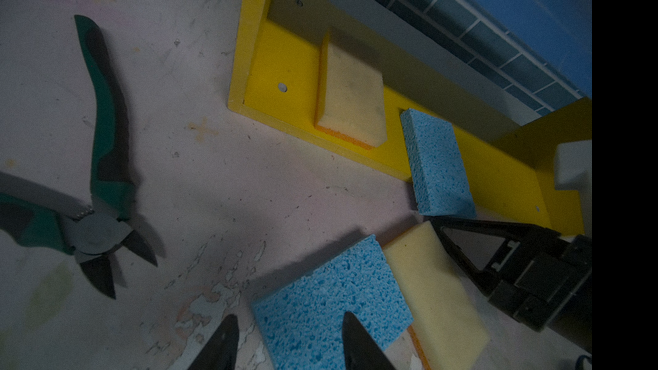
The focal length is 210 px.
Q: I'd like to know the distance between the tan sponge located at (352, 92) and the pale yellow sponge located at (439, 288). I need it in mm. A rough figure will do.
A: 191
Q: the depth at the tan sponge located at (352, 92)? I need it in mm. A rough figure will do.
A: 202
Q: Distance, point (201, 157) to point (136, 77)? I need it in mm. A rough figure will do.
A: 79
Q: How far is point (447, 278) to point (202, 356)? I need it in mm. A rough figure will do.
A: 224
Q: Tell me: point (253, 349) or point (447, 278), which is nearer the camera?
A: point (253, 349)
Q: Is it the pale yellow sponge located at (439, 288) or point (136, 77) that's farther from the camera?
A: pale yellow sponge located at (439, 288)
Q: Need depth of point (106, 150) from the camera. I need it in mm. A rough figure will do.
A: 130
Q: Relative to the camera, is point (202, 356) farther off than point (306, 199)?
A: No
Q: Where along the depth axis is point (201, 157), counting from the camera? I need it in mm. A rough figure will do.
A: 167
